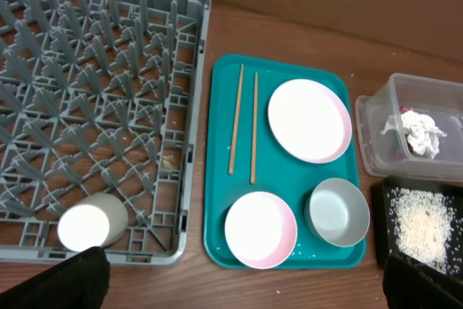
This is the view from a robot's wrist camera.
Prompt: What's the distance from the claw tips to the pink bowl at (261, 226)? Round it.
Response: 39 cm

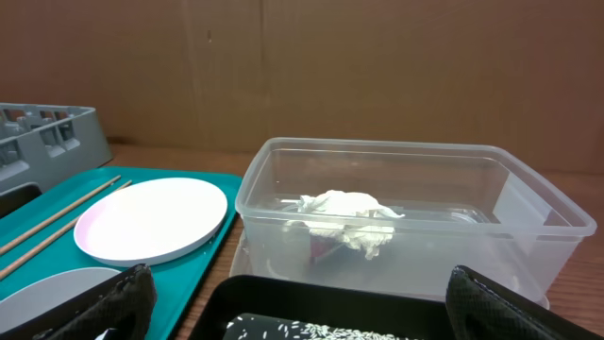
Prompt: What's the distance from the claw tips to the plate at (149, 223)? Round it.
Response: 38 cm

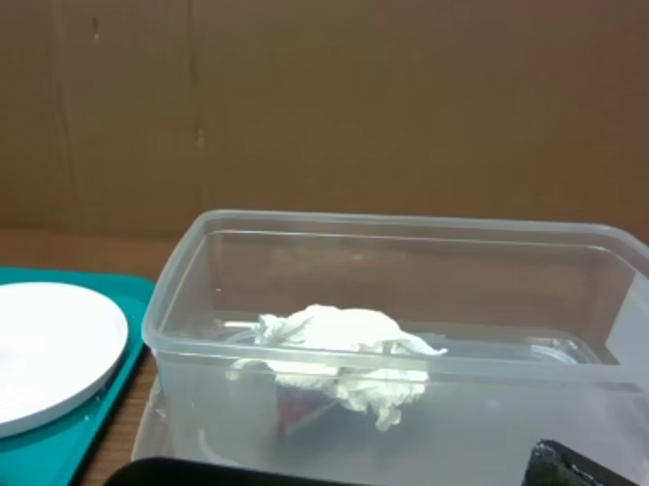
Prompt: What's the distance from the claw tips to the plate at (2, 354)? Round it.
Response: 38 cm

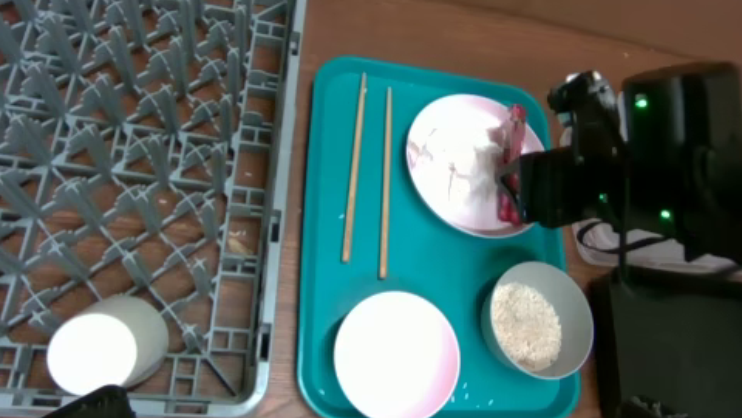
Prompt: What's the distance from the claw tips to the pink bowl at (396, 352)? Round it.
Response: 39 cm

